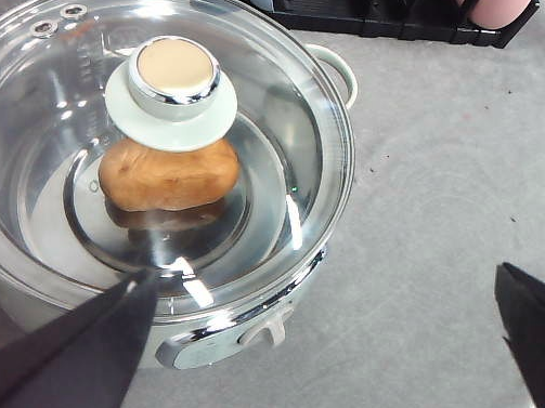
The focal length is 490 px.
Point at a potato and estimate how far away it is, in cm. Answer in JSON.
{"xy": [142, 178], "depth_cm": 33.2}
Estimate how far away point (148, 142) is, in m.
0.268
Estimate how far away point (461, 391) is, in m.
0.426
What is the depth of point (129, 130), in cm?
26.8
